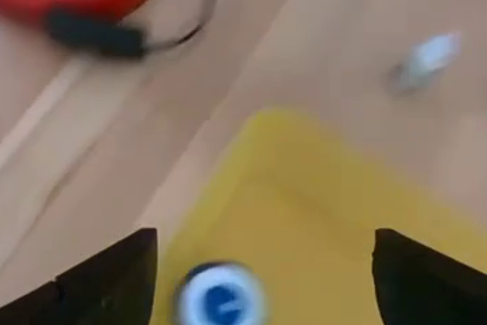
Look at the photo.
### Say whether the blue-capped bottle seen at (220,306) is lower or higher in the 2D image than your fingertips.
Lower

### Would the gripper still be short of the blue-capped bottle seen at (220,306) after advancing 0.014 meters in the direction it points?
Yes

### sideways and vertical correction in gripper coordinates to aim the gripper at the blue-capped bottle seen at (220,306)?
0.008 meters left, then 0.038 meters down

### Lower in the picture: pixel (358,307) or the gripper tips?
Pixel (358,307)

